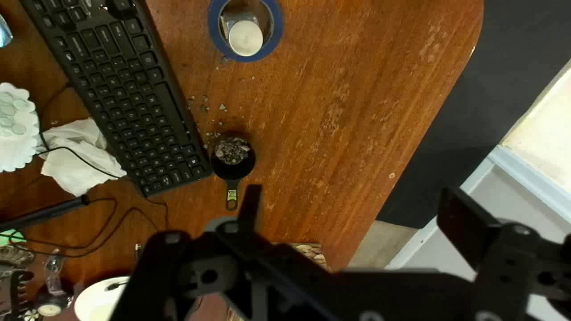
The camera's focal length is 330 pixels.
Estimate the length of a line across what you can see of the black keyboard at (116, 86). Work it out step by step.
Physical span ≈ 14.2 cm
Endpoints: (85, 105), (166, 56)
Span in the image = √((166 - 85)² + (105 - 56)²) = 95 px
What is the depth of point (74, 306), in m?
0.734
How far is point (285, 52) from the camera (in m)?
0.531
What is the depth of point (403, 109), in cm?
64.1
